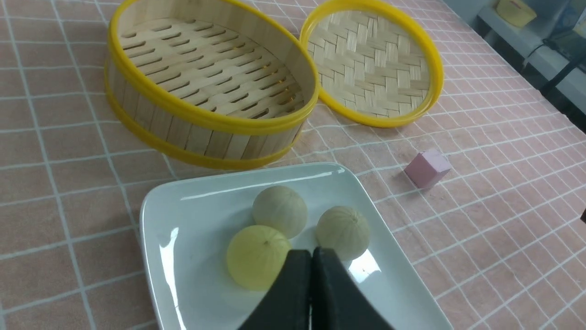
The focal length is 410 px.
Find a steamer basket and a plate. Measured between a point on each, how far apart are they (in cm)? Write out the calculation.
Steamer basket: at (137, 98), depth ≈ 35.8 cm
Plate: at (183, 216), depth ≈ 35.0 cm
Offset across the image ≈ 10.9 cm
Depth offset = 35.8 - 35.0 = 0.8 cm
Straight-line distance = √(offset across the image² + depth offset²) = √(10.9² + 0.8²) = 10.9 cm
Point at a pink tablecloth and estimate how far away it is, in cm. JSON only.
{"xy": [55, 192], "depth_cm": 32.1}
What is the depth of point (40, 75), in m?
0.387
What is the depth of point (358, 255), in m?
0.378
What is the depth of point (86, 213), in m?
0.320
